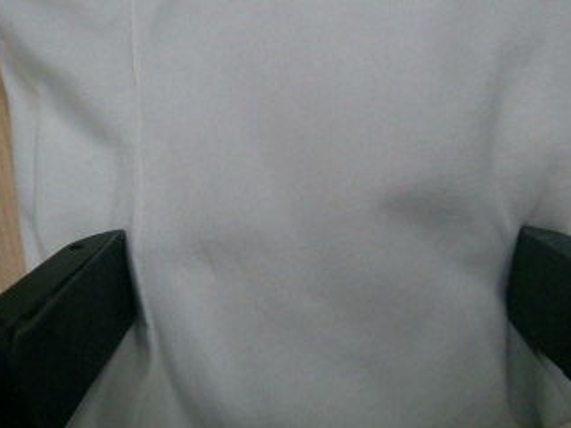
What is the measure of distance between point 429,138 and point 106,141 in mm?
78

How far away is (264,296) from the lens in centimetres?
8.5

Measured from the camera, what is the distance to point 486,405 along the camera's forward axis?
8.2cm

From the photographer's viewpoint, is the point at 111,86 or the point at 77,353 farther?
the point at 111,86

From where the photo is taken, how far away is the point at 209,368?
81 millimetres

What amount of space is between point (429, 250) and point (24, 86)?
0.116m

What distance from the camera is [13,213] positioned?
10.3 cm

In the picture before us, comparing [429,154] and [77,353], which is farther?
[429,154]

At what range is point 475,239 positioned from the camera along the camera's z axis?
0.089 metres

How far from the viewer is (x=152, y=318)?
0.274 ft

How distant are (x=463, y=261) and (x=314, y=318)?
0.036m

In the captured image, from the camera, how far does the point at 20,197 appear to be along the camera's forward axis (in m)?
0.102

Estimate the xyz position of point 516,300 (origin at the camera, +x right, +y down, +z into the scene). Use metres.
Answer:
(0.051, 0.019, 0.086)

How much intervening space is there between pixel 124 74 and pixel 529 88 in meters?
0.102

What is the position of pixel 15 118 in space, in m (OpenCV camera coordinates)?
(-0.078, -0.028, 0.110)

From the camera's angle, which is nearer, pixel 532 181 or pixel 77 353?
pixel 77 353

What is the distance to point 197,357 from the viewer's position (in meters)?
0.081
